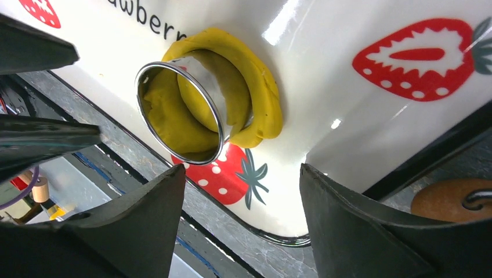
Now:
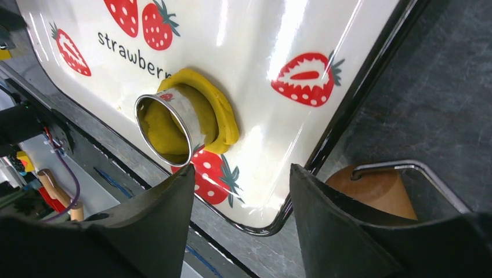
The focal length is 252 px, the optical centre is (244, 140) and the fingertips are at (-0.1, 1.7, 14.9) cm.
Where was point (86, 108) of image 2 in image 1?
[53, 71]
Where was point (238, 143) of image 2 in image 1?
[279, 138]
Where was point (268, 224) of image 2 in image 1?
[296, 235]
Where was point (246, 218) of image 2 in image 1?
[266, 223]
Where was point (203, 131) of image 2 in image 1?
[230, 119]
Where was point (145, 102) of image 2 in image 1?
[150, 73]
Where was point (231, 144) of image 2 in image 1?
[268, 139]
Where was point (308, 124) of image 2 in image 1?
[398, 125]
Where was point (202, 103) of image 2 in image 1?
[234, 80]
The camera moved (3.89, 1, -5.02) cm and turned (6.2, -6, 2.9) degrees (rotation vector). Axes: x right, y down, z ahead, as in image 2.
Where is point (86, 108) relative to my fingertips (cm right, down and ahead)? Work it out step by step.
Match in image 1: (53, 71)
Lens distortion: small
Corrected for the turn = (53, 71) rotated by (-6.2, 6, -2.9) degrees = (93, 111)
Parallax in x = 93 − 86 = 7 px, too small to triangulate
Depth ≈ 30.7 cm
Right of the camera ≈ -19.5 cm
Down from the camera ≈ -3.9 cm
Offset = (right, down, depth) − fingertips = (-19.5, -3.9, 30.7) − (-0.1, 1.7, 14.9) = (-19.4, -5.6, 15.8) cm
Between the fingers? no
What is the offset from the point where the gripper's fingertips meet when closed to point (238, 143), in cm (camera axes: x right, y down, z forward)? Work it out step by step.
Match in image 1: (279, 138)
Lens distortion: small
Corrected for the turn = (279, 138) rotated by (-6.2, 6, -2.9) degrees = (307, 163)
Parallax in x = 307 − 238 = 69 px
Pixels from centre = 307 − 244 = 63 px
Depth = (focal length × move right − pixels from centre × move ahead) ÷ parallax = (252 × 3.89 − 63 × (-5.02)) ÷ 69 = (980.28 − (-316.26)) ÷ 69 = 1296.54 ÷ 69 = 18.8 cm
Right of the camera = (x − centre x) × depth ÷ focal length = (238 − 244) × 18.8 ÷ 252 = -0.4 cm
Down from the camera = (y − centre y) × depth ÷ focal length = (143 − 140) × 18.8 ÷ 252 = 0.2 cm
Offset = (right, down, depth) − fingertips = (-0.4, 0.2, 18.8) − (-0.1, 1.7, 14.9) = (-0.3, -1.5, 3.9) cm
Between the fingers? no
